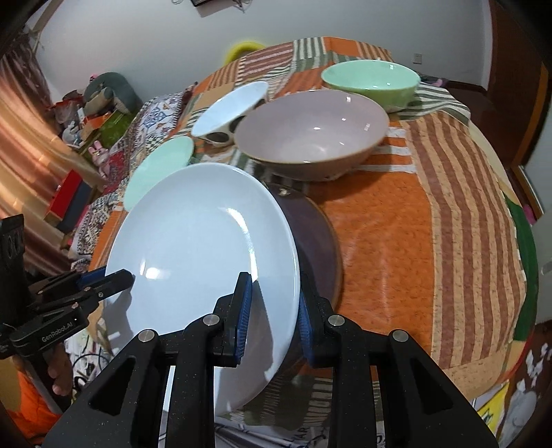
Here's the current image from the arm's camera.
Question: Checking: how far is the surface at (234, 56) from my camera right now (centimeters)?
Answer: I'd say 107.4 centimeters.

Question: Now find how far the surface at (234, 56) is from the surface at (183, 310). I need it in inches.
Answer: About 60.8 inches apart.

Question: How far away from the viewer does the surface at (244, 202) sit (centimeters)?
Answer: 14.5 centimeters or so.

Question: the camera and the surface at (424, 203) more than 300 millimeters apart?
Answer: No.

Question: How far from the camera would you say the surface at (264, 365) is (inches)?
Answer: It's about 3.5 inches away.

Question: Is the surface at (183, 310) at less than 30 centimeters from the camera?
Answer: Yes.

